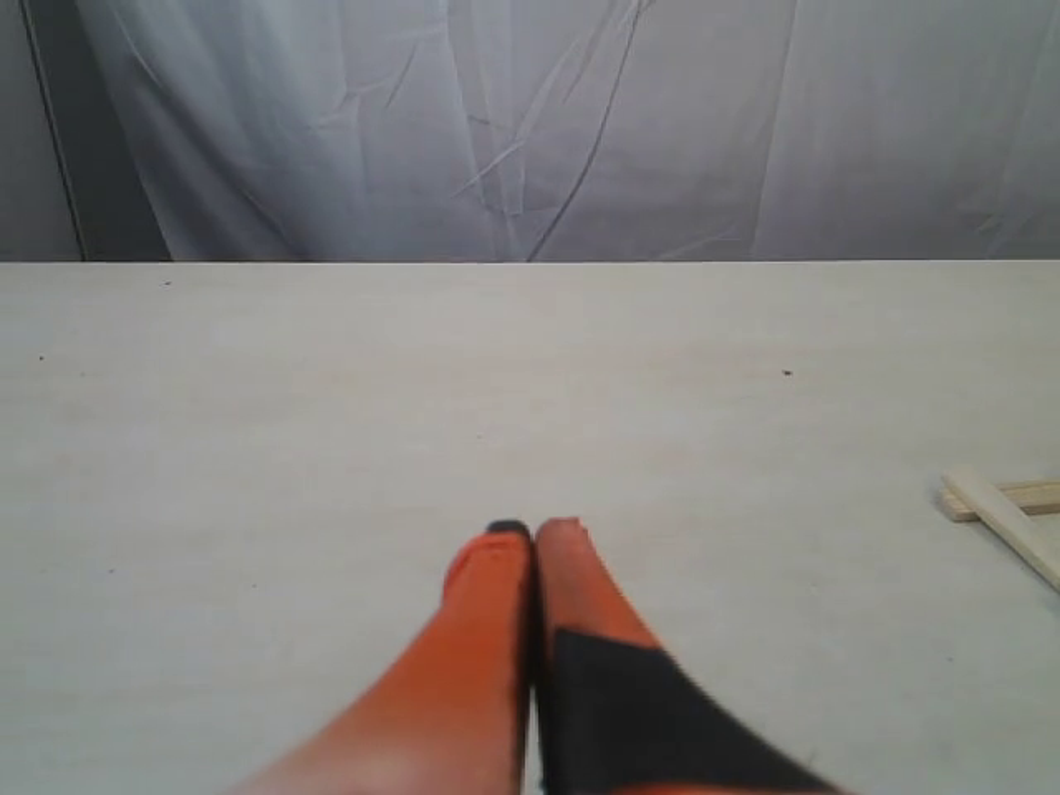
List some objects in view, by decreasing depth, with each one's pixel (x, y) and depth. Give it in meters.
- gray plastic sheet: [356, 130], 0.765 m
- wooden stick: [1040, 497], 0.438 m
- wooden stick: [997, 512], 0.420 m

